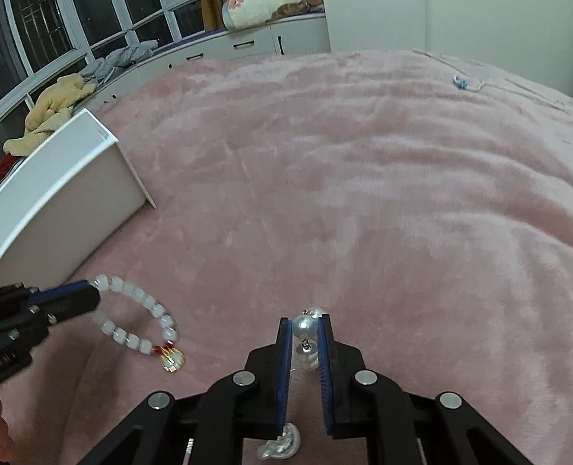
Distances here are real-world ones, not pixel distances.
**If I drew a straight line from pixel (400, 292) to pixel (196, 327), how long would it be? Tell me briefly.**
Approximately 14.5 centimetres.

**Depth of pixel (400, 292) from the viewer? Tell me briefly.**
Estimated at 16.8 centimetres.

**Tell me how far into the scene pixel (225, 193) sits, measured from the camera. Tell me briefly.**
26.7 centimetres.

